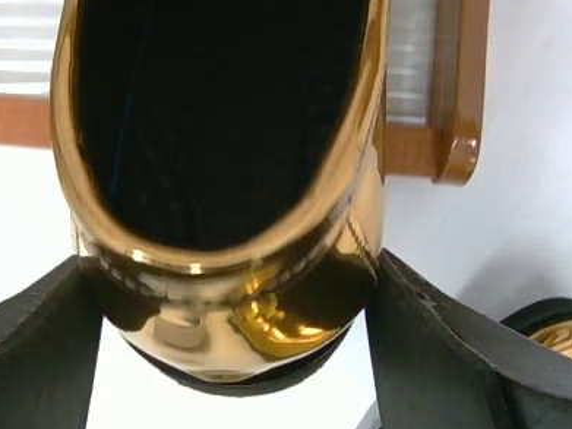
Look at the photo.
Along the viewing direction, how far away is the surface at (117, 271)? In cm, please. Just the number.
10.8
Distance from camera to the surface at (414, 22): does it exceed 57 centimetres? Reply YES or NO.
NO
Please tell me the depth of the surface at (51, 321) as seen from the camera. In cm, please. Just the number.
9.7
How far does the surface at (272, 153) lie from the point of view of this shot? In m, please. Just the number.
0.131
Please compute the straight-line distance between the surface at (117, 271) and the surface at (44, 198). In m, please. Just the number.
0.160
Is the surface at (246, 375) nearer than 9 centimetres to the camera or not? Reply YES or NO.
NO
